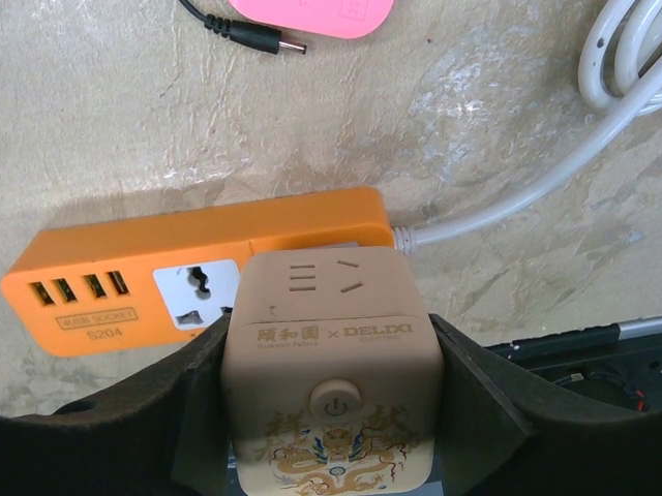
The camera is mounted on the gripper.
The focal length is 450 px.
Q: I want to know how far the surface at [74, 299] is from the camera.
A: The picture puts the surface at [74, 299] at a depth of 187 millimeters.
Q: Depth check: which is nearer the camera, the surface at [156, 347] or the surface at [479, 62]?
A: In this photo, of the surface at [156, 347] and the surface at [479, 62], the one closer to the camera is the surface at [479, 62].
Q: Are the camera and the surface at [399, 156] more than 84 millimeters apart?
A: yes
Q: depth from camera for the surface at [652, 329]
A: The scene depth at the surface at [652, 329] is 261 millimeters.
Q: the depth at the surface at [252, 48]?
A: Along the camera's viewing axis, the surface at [252, 48] is 164 millimeters out.
